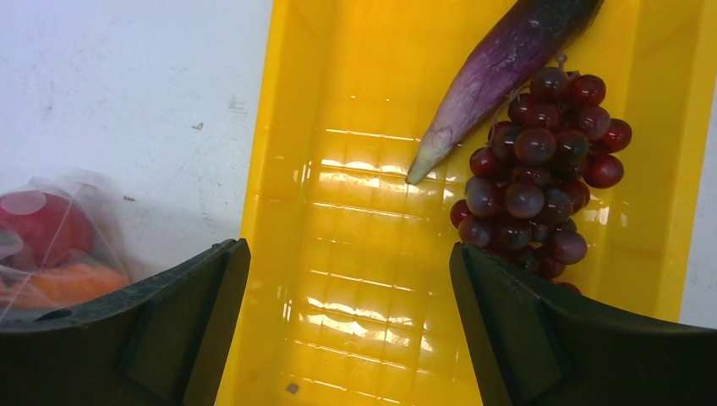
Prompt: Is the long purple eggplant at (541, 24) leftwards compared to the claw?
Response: no

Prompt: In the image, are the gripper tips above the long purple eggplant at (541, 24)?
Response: no

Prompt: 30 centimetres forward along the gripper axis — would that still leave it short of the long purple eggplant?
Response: no

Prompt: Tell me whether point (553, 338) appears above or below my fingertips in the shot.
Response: below

